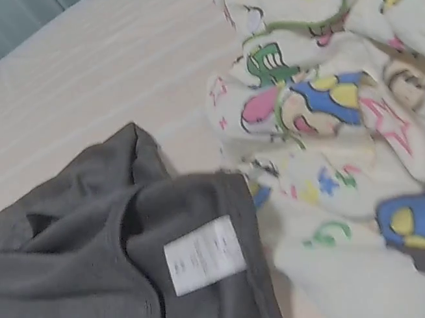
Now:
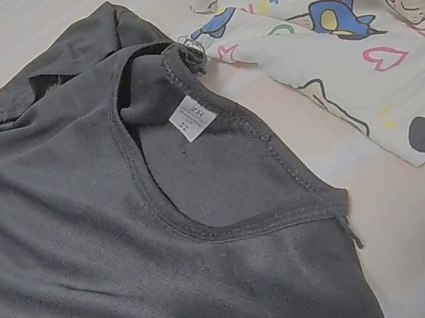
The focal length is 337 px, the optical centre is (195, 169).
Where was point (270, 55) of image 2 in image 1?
[313, 280]
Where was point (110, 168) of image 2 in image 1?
out of view
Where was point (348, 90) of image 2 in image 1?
out of view
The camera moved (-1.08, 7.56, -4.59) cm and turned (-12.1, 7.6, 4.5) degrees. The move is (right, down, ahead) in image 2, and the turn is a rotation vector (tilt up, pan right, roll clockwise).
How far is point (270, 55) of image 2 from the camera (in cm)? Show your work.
Same point in image 1: (313, 280)
Lens distortion: too large to triangulate
Depth ≈ 18.0 cm
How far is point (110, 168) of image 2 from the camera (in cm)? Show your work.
Same point in image 1: out of view, so can't triangulate
Depth ≈ 21.7 cm
